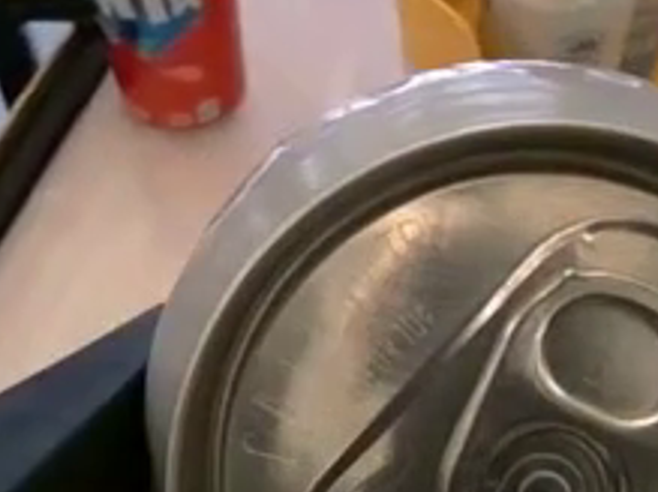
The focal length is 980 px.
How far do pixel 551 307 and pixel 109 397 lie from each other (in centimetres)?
3.7

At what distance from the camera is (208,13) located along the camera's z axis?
0.450 m

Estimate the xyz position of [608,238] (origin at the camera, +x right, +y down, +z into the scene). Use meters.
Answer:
(0.021, -0.001, 0.074)

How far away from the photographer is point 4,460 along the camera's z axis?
0.236 feet

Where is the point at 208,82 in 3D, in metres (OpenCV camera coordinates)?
(-0.059, -0.082, 0.481)

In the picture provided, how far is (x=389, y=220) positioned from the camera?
0.076m

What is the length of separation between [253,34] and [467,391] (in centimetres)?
49.9

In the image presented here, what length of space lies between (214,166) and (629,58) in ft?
0.698

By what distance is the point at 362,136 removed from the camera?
0.081 meters

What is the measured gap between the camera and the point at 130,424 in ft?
0.283

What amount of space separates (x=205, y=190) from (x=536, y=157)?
41.3 centimetres

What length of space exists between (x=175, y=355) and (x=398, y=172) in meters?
0.024

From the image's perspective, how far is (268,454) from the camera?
77 mm

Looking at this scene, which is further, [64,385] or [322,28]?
[322,28]

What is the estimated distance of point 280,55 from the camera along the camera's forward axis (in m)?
0.540

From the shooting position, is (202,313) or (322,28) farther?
(322,28)

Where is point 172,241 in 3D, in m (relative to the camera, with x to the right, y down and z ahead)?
(-0.073, -0.003, 0.463)

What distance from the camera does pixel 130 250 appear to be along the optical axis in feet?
1.509

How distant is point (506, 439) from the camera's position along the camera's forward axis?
0.074 meters

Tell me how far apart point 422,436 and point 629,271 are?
0.020 metres
